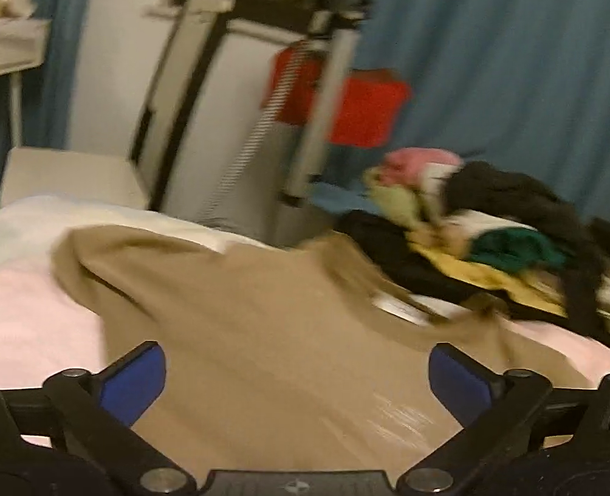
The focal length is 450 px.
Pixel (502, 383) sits ninety-nine millimetres from the camera.
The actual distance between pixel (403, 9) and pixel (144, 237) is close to one thousand two hundred twenty-two millimetres.
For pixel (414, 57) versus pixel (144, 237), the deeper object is pixel (414, 57).
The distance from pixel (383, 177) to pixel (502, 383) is one thousand two hundred sixty-eight millimetres.
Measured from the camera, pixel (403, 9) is one thousand two hundred seventy-two millimetres away.
